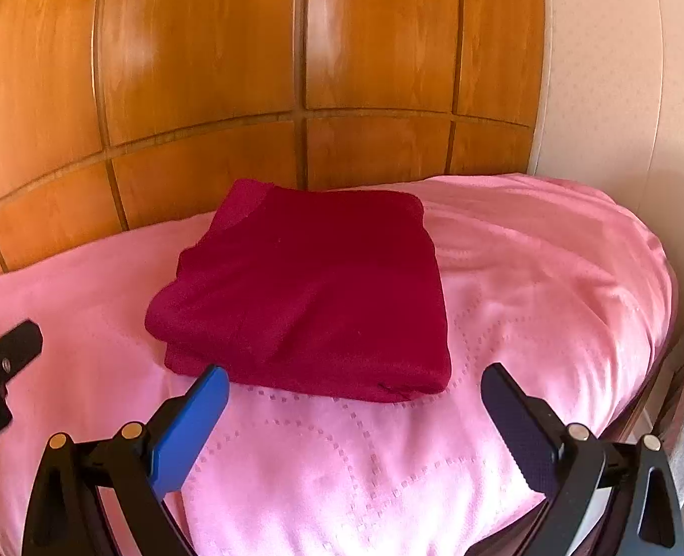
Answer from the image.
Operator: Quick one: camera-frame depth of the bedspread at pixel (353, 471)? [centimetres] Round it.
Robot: 15 cm
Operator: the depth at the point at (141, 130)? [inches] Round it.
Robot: 16 in
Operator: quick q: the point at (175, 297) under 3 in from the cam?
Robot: no
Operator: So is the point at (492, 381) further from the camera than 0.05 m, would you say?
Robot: yes
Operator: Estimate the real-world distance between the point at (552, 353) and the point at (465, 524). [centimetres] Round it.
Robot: 17 cm
